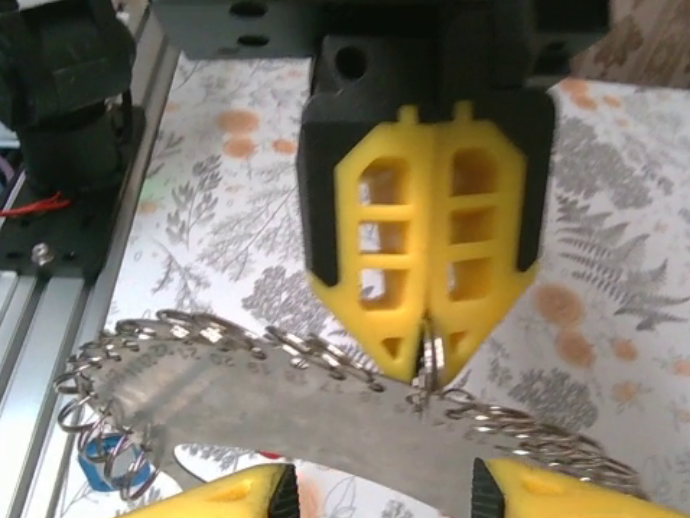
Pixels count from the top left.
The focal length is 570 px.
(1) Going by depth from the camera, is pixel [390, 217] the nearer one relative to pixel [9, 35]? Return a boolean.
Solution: true
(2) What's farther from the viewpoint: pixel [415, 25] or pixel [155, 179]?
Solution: pixel [155, 179]
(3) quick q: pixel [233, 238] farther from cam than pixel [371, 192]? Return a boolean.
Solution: true
